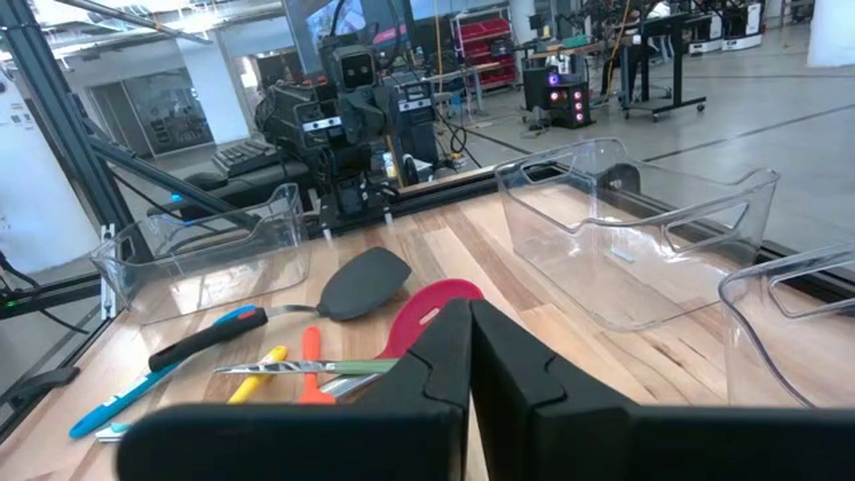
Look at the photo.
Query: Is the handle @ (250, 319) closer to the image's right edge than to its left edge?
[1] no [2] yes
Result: 1
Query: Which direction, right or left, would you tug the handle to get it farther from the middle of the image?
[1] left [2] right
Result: 1
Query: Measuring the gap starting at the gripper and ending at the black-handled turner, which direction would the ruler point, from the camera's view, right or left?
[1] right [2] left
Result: 2
